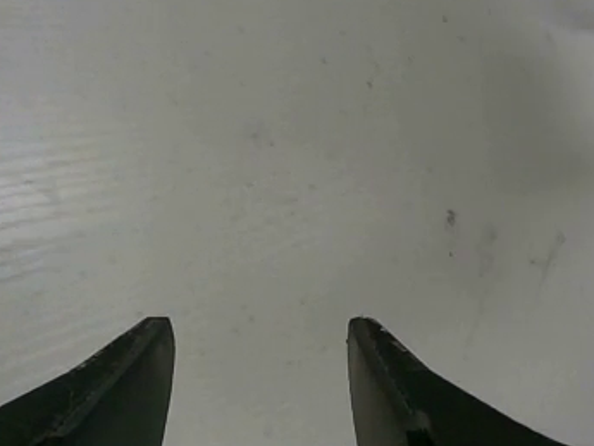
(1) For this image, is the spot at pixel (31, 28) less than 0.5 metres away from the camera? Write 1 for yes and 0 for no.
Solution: 1
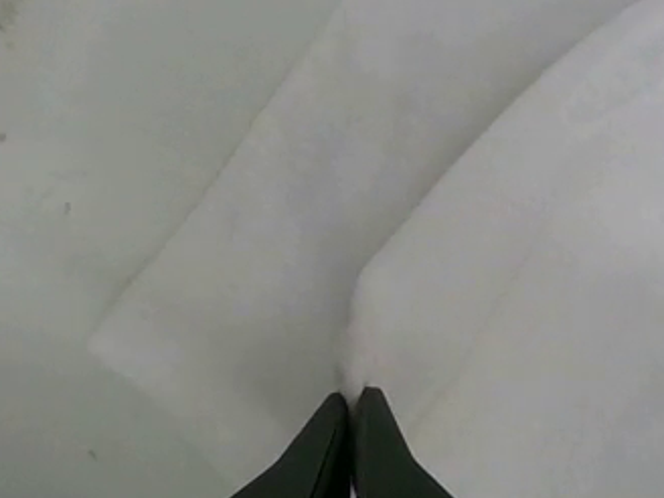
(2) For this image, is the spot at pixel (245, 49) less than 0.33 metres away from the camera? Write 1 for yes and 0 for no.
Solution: 1
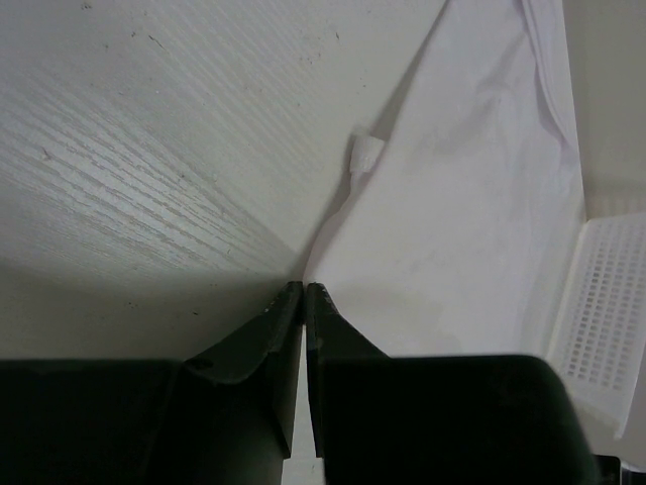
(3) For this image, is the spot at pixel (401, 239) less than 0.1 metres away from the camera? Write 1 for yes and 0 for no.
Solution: 0
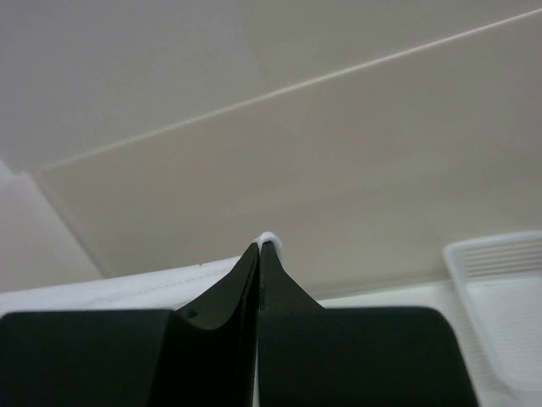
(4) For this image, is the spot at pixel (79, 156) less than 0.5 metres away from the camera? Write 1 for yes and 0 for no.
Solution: 0
